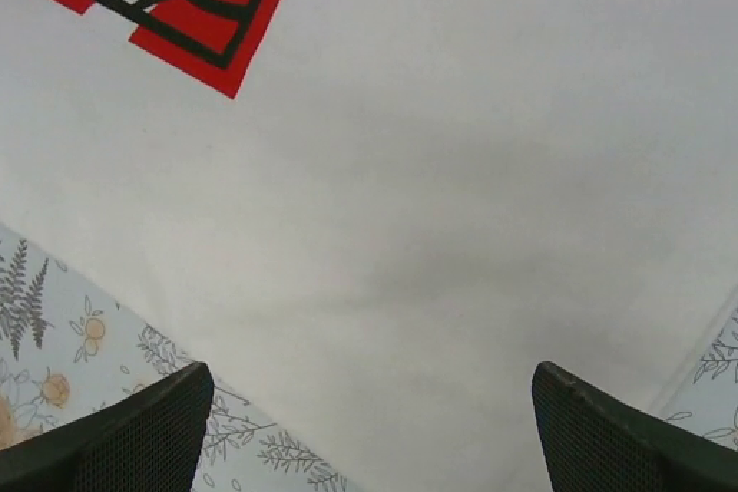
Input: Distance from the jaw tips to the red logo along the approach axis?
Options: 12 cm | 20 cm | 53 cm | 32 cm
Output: 20 cm
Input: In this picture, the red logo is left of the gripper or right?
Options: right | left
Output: left
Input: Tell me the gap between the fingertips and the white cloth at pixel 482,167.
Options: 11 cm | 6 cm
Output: 11 cm
